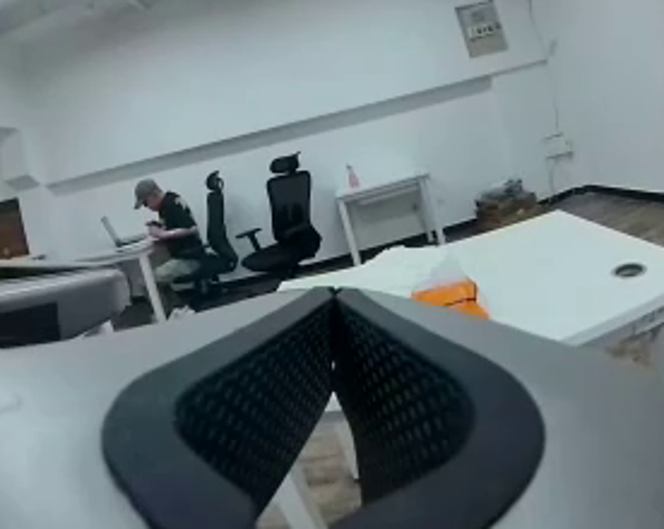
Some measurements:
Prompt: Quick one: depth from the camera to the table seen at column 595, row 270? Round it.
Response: 2 feet

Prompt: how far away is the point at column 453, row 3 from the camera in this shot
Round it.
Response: 8 feet

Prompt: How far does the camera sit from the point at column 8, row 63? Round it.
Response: 8 feet

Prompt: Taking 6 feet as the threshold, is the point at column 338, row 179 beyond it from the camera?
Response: yes

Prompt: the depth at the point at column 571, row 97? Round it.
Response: 8 feet

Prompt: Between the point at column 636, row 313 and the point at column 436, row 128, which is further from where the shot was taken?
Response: the point at column 436, row 128

